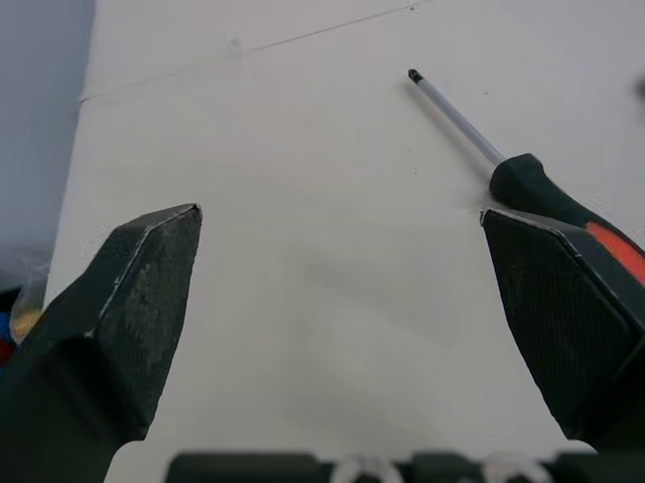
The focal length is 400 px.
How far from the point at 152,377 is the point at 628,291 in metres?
0.079

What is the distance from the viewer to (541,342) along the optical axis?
73mm

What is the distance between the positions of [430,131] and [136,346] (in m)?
0.226

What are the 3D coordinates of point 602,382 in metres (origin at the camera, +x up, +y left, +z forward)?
(-0.022, -0.043, 0.060)

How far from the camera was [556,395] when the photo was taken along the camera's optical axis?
0.069 meters

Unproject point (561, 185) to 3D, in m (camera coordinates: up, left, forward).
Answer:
(0.028, -0.123, 0.202)

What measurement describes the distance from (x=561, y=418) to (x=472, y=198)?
0.494 feet

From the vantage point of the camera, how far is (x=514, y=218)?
86 millimetres

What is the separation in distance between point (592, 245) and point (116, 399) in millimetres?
83

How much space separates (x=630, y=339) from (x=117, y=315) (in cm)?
7.5

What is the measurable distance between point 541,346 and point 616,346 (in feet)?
0.056

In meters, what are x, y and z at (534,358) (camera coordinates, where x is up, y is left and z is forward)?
(-0.023, -0.041, 0.076)

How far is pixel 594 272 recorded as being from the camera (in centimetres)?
6.3

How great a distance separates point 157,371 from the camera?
71 mm

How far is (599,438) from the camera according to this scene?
6.2cm

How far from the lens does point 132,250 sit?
0.218ft

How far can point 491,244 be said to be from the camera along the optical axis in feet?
0.316

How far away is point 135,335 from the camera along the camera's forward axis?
63 mm
